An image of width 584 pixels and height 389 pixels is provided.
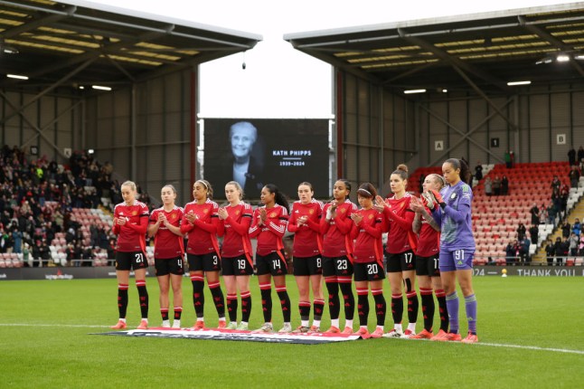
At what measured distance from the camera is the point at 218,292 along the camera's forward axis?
1478cm

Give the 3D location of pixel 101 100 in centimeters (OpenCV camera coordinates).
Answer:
(-1048, -515, 5266)

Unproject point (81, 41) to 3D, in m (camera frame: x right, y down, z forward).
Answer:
(-9.50, -6.93, 43.22)

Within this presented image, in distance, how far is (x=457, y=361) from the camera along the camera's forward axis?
1022 centimetres

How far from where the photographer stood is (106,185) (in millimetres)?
49469

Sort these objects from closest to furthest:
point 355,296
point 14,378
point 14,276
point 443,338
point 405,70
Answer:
point 14,378 < point 443,338 < point 355,296 < point 14,276 < point 405,70

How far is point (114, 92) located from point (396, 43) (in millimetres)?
16421

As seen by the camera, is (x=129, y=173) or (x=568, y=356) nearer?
(x=568, y=356)

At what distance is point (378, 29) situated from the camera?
42250 millimetres

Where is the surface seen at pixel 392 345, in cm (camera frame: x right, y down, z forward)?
(125, 187, 1190)

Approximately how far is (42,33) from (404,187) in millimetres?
31042

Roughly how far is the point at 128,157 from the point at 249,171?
31.9ft

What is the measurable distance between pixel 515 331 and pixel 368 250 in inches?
105

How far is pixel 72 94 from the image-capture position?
174 feet

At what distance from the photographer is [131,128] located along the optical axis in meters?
51.4

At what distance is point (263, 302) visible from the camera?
14.0 metres

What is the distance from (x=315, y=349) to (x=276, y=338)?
51.7 inches

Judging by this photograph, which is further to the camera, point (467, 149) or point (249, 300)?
point (467, 149)

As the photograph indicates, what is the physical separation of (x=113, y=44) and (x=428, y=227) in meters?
32.7

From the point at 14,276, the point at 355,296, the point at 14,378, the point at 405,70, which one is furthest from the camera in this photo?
the point at 405,70

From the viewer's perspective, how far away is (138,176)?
51.5m

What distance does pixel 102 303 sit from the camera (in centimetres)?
2217

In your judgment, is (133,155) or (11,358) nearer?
(11,358)
